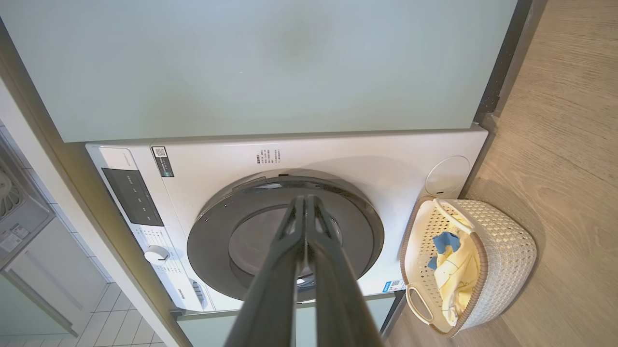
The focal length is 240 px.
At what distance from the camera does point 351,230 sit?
56.3 cm

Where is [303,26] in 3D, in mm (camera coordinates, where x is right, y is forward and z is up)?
(-7, 350, 222)

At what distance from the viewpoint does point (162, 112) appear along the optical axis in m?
0.39

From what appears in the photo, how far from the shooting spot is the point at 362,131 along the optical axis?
46.4 centimetres

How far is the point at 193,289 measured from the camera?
67.3cm

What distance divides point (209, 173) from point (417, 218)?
1.643ft

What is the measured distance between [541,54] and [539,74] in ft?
0.12

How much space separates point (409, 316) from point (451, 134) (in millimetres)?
831

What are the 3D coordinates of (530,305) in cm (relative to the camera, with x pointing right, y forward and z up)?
(43.1, 43.2, -25.7)

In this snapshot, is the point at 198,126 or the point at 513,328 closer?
the point at 198,126

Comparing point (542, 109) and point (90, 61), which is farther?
point (542, 109)

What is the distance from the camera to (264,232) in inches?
22.74

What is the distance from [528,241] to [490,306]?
0.14 meters

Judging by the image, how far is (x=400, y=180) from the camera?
533 mm

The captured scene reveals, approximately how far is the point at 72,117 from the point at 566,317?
89.2 cm

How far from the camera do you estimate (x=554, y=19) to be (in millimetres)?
372

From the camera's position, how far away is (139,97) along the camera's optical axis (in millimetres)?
371

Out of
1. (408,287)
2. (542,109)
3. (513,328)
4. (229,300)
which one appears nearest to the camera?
(542,109)

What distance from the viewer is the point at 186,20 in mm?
327

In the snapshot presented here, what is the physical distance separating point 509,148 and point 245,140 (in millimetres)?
533

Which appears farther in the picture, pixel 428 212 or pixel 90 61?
pixel 428 212

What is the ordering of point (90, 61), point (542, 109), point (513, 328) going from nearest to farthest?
point (90, 61) → point (542, 109) → point (513, 328)

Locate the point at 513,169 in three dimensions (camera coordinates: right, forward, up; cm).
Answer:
(41.7, 46.6, 0.9)
